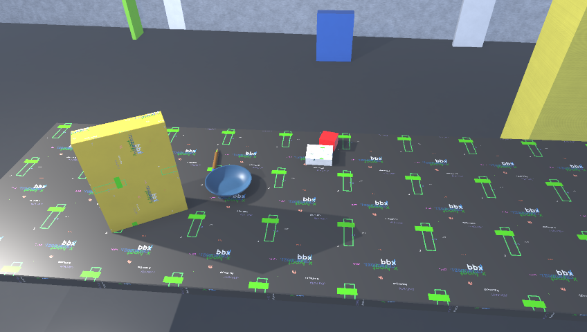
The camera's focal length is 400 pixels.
If you stretched a string from the bowl at <228, 180> straight to the block at <329, 139>, how long would it be in m? Straight line: 0.34 meters.
What is the Euclidean distance between the point at <268, 161> and the box at <131, 169> in m? The distance is about 0.43 meters.
The box at <131, 169> — depth in m? Around 0.94 meters.
How far does the camera sit from the bowl at <228, 180> in m? Looks like 1.17 meters.
What's the as-the-crow-flies distance from the point at <327, 294> to the point at <426, 164> in m? Close to 0.55 meters.
Need depth of the block at <329, 139> from the camera. [m] It's 1.26 meters away.
Which one is farther, camera-wise: the point at <238, 104> or the point at <327, 294>? Farther: the point at <238, 104>
